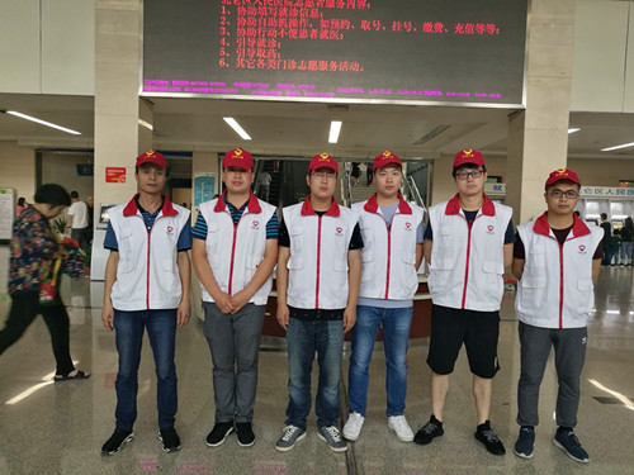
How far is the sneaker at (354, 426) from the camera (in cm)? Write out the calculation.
Edges: (357, 412), (348, 440)
True size parallel to the image plane ≈ 19.2 cm
Size in the image = √((357 - 348)² + (440 - 412)²) = 29 px
Focal length ≈ 490 px
Depth = focal length × true size / size in the image = 490 × 19.2 / 29 = 324.4 cm
